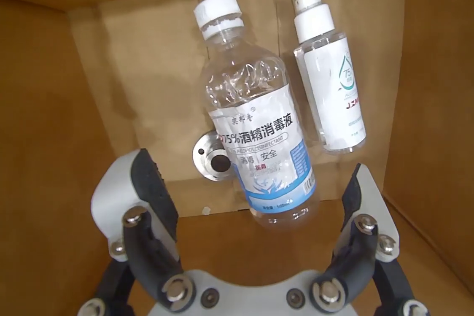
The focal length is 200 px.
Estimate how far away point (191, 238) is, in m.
0.214
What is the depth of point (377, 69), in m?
0.184
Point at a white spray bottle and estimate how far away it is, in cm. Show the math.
Pixel: (329, 70)
Opposite edges: (298, 66), (349, 52)
Apparent size = √((349 − 298)² + (66 − 52)²) = 53 px
Actual size ≈ 3.9 cm
Depth = focal length × actual size / apparent size = 200 × 3.9 / 53 = 14.7 cm
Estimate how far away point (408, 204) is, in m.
0.201
